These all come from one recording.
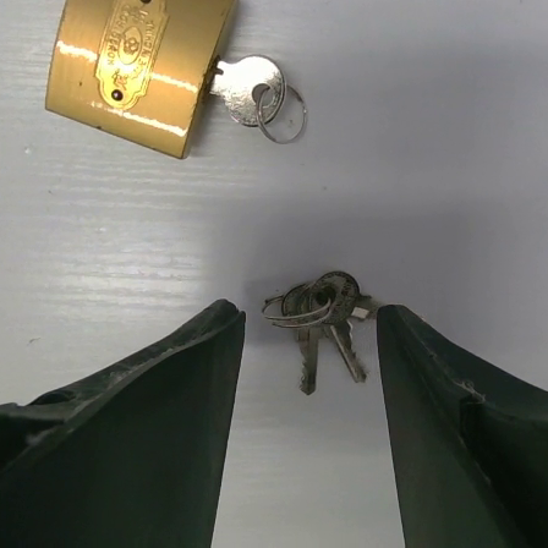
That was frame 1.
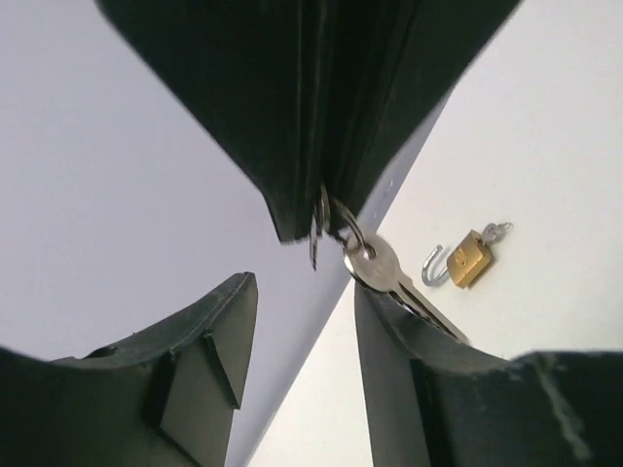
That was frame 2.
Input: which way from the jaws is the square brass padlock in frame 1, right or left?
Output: left
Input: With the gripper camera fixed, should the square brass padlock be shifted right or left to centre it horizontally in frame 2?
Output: left
